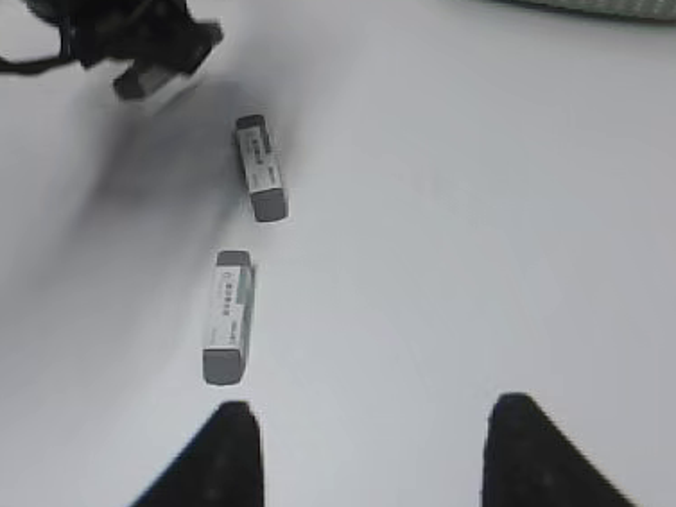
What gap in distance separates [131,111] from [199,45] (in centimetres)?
9.9

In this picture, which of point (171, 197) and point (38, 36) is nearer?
point (171, 197)

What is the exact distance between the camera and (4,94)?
1.564 ft

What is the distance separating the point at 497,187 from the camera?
415mm

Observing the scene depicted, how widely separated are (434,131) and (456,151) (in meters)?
0.017

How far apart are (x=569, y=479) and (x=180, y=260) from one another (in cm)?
32.7

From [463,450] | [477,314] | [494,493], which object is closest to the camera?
[494,493]

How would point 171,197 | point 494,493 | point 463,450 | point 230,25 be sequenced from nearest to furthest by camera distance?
point 494,493 < point 463,450 < point 171,197 < point 230,25

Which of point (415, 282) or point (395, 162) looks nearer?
point (415, 282)

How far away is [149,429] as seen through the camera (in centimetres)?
35.5

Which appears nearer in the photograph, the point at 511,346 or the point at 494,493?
the point at 494,493

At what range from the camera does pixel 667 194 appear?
1.327ft

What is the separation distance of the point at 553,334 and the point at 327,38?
21.6cm

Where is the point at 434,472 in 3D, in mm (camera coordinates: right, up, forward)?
(37, -84, 334)

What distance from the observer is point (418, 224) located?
40.5cm

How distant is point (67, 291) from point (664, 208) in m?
0.273

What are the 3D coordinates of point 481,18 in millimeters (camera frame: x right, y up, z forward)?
(79, 129, 487)

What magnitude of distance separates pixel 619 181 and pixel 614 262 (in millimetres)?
48

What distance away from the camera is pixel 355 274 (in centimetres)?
39.1

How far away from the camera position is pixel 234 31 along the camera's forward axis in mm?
495

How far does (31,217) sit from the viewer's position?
42.5 centimetres

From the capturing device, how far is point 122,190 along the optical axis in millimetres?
431

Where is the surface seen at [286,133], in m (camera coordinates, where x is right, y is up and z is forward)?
(-0.026, 0.060, 0.446)
